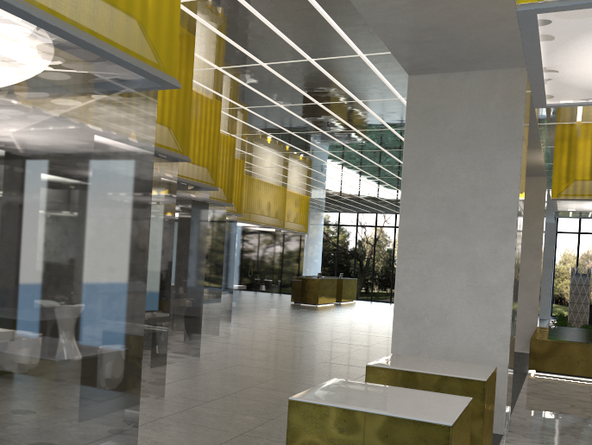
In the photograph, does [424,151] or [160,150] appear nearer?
[160,150]

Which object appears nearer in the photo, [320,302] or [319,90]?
[319,90]

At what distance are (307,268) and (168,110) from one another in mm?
39394

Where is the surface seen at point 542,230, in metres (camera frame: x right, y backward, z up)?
(7.10, -25.27, -0.29)

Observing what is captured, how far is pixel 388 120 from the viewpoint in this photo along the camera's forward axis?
63.7 ft

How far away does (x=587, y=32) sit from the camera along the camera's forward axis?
249 inches

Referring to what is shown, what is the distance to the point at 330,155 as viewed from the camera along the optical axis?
84.0ft

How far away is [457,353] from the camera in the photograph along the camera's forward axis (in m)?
12.2

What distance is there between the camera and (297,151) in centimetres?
2497

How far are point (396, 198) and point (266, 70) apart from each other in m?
27.0

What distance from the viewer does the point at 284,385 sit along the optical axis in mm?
14203

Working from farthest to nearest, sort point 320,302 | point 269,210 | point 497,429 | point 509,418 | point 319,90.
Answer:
point 320,302 > point 269,210 > point 319,90 > point 509,418 > point 497,429

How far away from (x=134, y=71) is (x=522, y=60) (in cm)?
720

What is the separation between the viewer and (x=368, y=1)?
9.14 meters

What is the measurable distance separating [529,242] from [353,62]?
523 inches

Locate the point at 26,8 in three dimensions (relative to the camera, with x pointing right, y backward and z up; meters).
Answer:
(-1.71, -4.59, 1.41)

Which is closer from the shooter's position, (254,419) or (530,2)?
(530,2)

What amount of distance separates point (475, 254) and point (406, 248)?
964 mm

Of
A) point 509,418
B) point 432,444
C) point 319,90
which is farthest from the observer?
point 319,90

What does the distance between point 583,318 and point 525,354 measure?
336 cm

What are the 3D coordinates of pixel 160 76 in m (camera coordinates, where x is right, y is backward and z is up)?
(-1.15, -6.42, 1.28)

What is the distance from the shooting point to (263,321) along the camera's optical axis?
93.5ft

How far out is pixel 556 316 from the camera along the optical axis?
23.4 m
